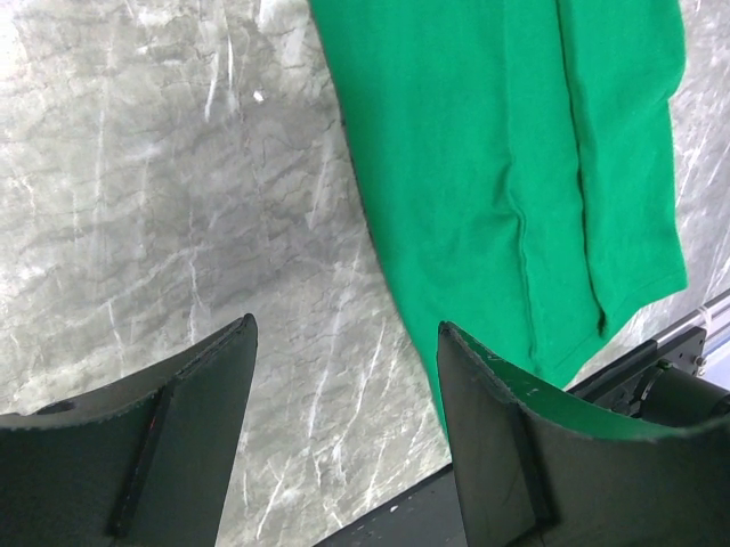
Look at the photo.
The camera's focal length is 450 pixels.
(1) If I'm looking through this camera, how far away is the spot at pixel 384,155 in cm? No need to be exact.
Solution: 21 cm
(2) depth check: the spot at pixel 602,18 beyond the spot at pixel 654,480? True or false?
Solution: true
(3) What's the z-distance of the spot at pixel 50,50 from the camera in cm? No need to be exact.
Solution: 14 cm
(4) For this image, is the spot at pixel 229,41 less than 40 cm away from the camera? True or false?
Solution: true
